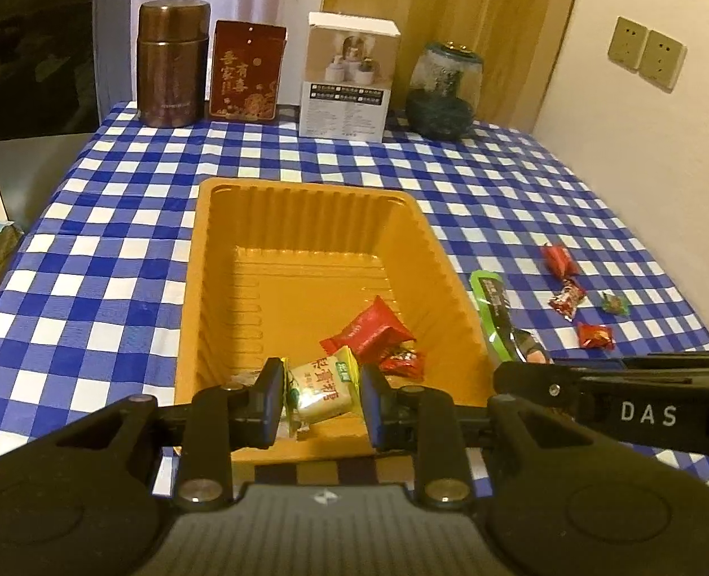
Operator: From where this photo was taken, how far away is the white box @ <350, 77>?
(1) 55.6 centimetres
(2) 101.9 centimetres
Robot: 1
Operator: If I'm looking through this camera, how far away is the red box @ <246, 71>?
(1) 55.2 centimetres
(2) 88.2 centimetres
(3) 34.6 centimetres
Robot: 1
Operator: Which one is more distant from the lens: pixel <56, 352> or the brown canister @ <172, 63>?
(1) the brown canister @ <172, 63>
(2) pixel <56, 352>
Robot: 1
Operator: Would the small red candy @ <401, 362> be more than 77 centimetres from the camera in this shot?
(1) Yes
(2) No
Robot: 2
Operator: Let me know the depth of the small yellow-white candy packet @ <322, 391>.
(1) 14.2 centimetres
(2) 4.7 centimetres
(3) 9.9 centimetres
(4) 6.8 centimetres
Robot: 1
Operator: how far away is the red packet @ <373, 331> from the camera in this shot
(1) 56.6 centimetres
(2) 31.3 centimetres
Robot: 2
